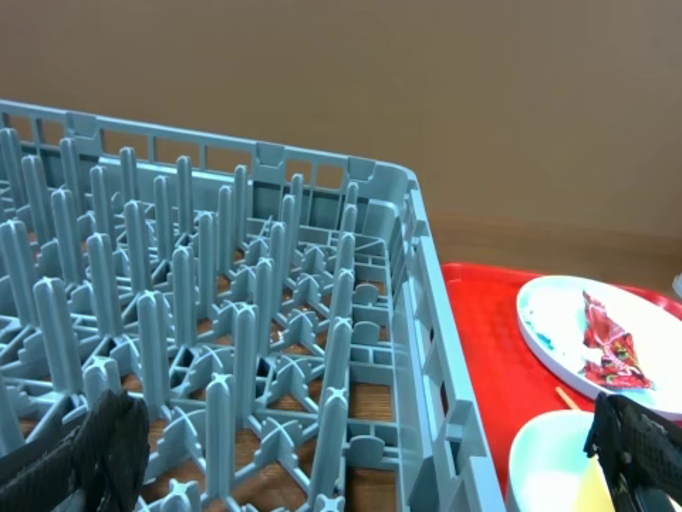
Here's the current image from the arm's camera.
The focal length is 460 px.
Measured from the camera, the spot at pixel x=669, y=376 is 0.39 metres away.
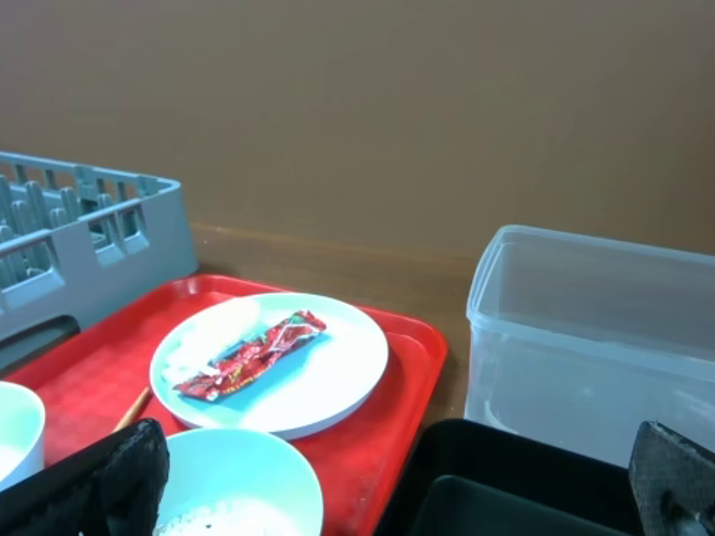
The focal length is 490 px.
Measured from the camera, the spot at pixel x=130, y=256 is 0.49 metres away.
